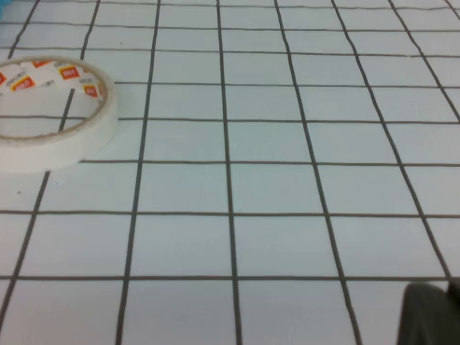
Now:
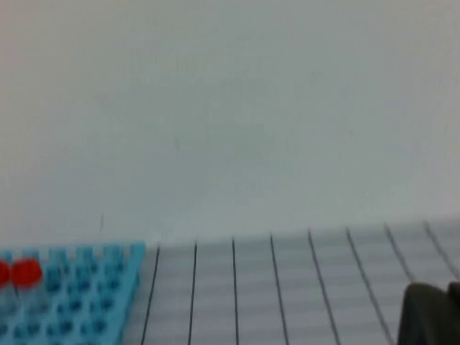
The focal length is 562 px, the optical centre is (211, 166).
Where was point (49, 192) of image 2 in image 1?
out of view
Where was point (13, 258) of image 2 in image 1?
out of view
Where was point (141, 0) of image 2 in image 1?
out of view
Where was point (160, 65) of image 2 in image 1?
out of view
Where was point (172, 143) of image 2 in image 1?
out of view
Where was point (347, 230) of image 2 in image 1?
out of view
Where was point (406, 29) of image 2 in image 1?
out of view
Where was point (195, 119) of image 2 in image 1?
out of view
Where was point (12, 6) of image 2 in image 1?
out of view
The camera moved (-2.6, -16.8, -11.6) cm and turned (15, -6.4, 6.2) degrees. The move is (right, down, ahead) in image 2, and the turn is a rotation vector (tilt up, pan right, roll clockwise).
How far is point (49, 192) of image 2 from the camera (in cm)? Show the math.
Same point in image 1: out of view, so can't triangulate
Depth ~ 72.9 cm
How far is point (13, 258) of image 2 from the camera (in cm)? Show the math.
Same point in image 1: out of view, so can't triangulate
Depth ~ 73.4 cm
